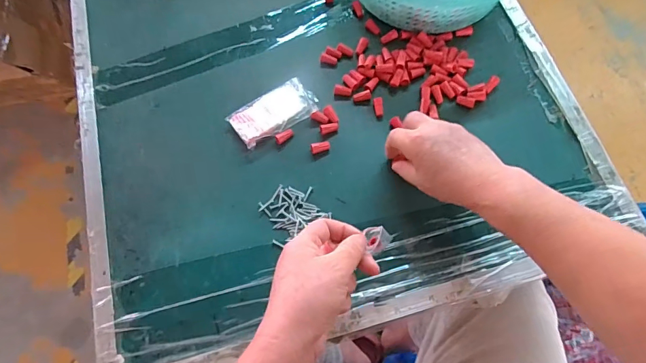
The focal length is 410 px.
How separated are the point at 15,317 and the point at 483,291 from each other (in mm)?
1279

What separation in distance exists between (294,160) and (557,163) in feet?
1.03

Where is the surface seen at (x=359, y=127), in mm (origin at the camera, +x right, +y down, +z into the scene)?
(45, -67, 509)

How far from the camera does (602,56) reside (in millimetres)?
1431

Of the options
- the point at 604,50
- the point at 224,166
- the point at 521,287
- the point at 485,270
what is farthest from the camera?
the point at 604,50

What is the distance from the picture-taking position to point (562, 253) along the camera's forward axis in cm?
32.1

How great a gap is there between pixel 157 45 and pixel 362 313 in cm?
44.4

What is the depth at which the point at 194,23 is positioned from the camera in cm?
57.7

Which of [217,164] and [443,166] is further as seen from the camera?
[217,164]

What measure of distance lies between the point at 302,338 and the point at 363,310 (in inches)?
5.85

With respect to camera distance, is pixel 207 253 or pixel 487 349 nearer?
pixel 207 253

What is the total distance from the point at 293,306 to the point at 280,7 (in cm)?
44.6

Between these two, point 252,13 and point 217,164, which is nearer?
point 217,164

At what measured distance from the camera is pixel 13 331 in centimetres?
113.9

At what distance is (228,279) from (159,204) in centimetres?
12.5

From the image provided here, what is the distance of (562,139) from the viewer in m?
0.50

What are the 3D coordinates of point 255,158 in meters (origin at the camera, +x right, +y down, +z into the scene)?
(-0.081, -0.027, 0.491)

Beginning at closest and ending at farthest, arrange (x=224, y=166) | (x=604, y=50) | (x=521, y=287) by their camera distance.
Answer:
(x=224, y=166) < (x=521, y=287) < (x=604, y=50)

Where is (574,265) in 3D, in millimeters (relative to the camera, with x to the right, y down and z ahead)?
(193, 64, 315)

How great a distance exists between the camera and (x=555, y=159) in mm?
491

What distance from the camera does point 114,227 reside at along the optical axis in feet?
1.54

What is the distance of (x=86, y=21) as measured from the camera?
588mm

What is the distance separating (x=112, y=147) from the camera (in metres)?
0.51
